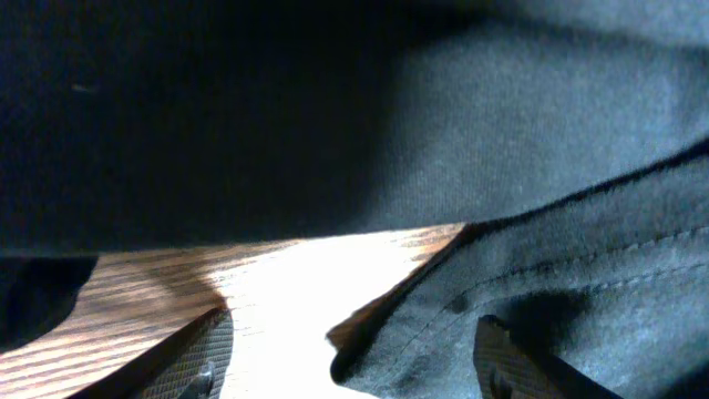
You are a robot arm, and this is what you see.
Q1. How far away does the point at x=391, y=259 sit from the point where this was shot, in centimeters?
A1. ~9.8 centimeters.

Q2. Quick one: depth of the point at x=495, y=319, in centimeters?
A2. ~8.7 centimeters.

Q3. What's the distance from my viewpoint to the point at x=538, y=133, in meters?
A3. ~0.081 meters.

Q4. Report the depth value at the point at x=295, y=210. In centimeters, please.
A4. ~7.7 centimeters.

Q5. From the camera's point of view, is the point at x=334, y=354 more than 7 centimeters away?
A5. Yes.

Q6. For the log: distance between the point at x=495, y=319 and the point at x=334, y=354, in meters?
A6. ~0.049 meters.

